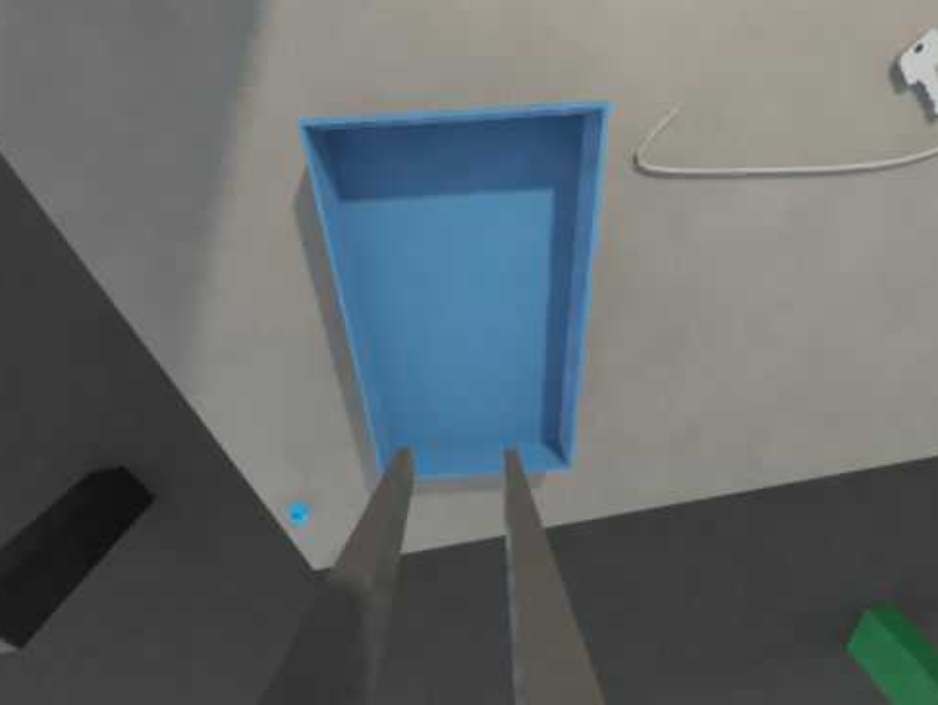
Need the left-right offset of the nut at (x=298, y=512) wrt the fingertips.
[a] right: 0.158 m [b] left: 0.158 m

b

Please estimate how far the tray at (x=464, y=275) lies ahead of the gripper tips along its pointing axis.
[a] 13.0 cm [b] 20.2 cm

a

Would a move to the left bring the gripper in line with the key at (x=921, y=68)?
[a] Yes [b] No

b

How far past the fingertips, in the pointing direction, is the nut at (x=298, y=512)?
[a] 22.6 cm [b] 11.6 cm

b

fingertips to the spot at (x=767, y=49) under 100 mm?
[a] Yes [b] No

b

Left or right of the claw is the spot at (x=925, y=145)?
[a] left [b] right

b

